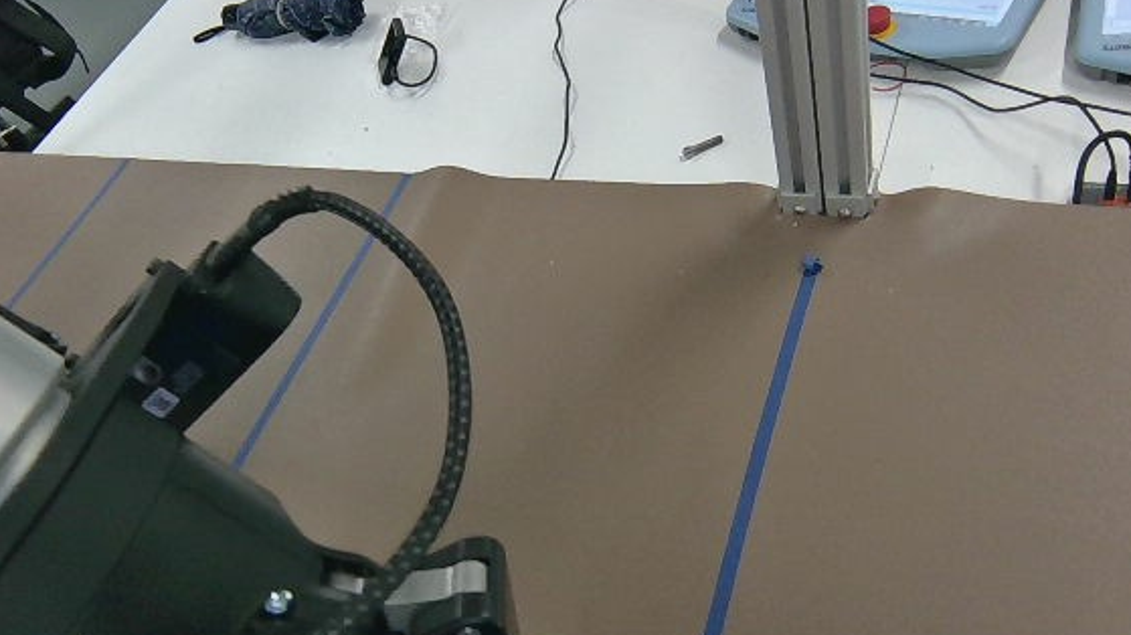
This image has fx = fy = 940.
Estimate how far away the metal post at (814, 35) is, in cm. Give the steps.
True span ≈ 6.4 cm
Edges: (761, 39), (866, 32)
Span in the image = √((866 - 761)² + (39 - 32)²) = 105 px
Depth = focal length · true span / span in the image = 940 · 6.4 / 105 = 57.3 cm
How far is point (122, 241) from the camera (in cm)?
100.5
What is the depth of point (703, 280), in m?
0.718
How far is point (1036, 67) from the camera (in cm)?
87.4
